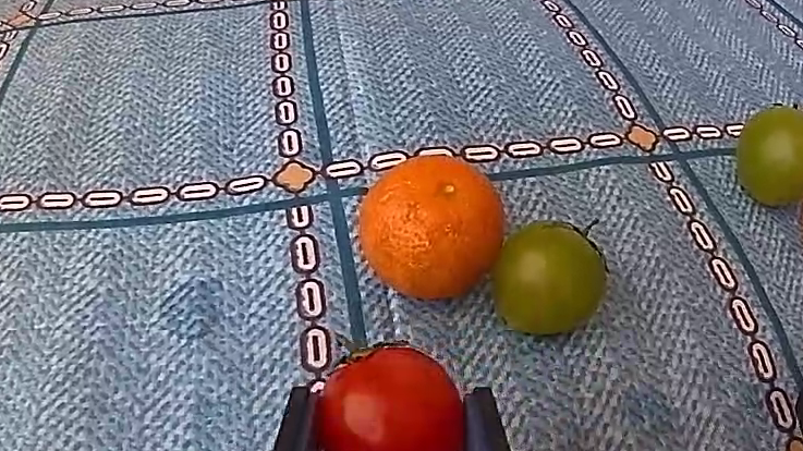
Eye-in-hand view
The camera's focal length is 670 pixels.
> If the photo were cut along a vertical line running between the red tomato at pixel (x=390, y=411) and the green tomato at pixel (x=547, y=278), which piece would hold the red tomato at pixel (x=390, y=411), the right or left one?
left
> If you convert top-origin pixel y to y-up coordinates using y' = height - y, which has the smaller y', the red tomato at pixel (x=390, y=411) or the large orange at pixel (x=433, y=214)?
the red tomato
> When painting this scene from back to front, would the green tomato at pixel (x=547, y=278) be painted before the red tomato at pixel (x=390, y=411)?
yes
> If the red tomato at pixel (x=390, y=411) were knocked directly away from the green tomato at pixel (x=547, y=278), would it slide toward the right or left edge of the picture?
left
